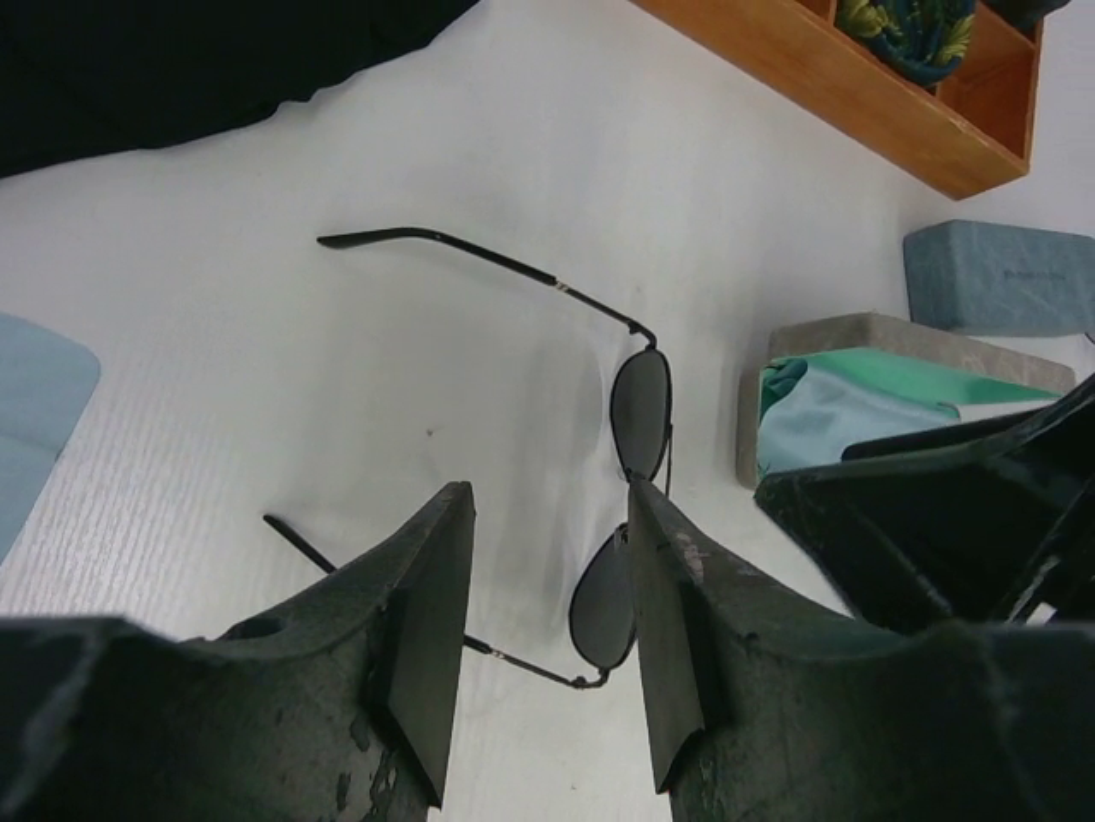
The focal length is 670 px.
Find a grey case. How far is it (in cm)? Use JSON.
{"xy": [982, 278], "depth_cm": 40.0}
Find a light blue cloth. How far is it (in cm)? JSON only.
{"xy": [47, 372], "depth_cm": 22.7}
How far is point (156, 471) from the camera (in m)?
0.239
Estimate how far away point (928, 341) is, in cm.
29.9
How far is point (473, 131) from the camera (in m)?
0.304
